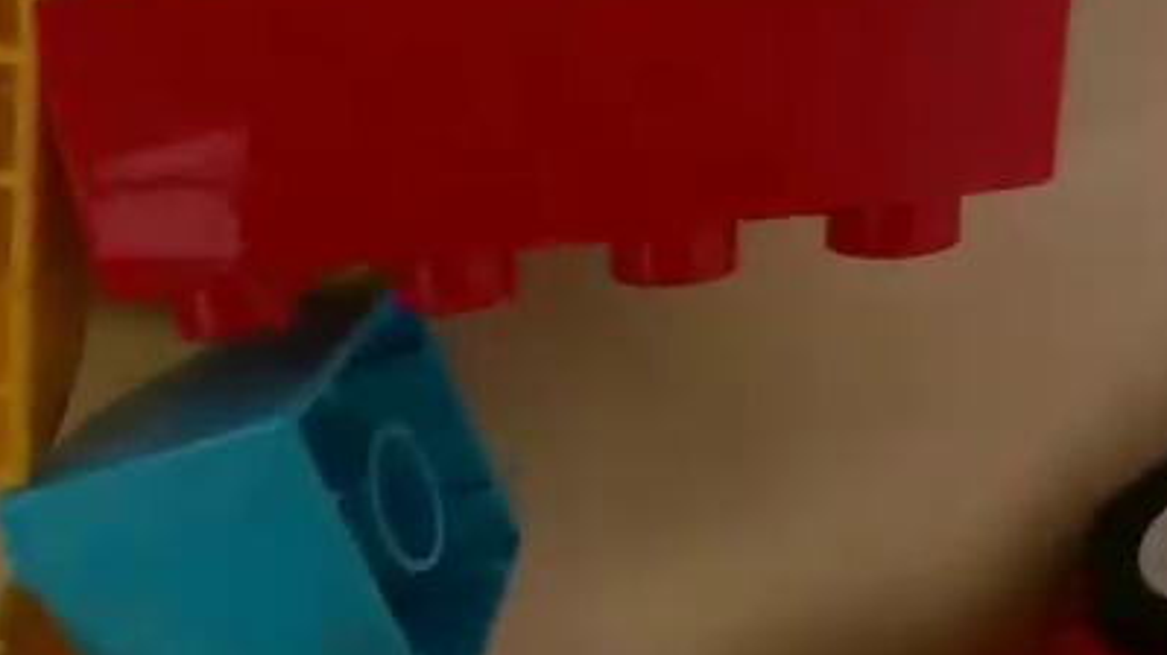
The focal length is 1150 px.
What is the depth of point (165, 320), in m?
0.113
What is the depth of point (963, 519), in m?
0.123
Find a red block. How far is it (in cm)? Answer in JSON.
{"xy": [639, 83], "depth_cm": 7.5}
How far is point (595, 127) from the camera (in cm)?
7.6
